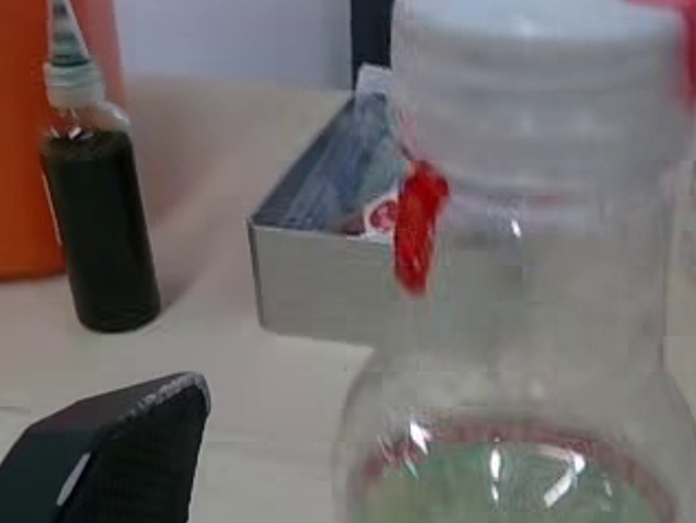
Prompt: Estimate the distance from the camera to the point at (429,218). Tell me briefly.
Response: 10.8 cm or so.

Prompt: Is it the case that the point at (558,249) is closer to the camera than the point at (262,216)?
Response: Yes

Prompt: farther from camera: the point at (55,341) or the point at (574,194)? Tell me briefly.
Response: Probably the point at (55,341).

